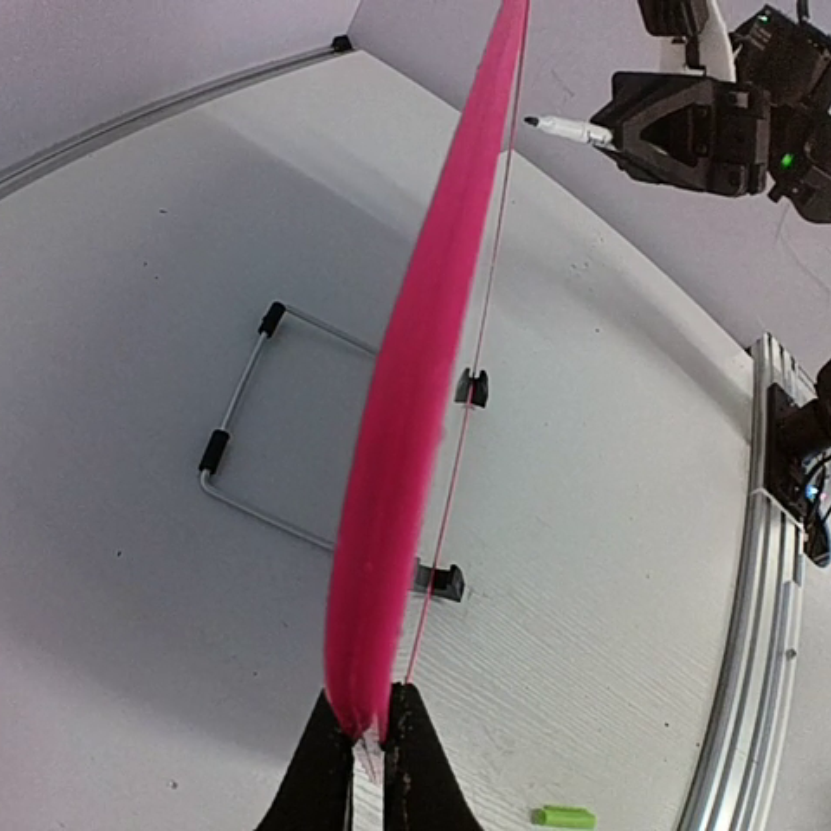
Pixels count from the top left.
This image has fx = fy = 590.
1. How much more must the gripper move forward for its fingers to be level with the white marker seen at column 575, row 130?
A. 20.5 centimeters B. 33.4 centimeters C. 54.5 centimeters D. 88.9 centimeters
A. 20.5 centimeters
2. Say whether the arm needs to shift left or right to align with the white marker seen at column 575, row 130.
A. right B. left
A. right
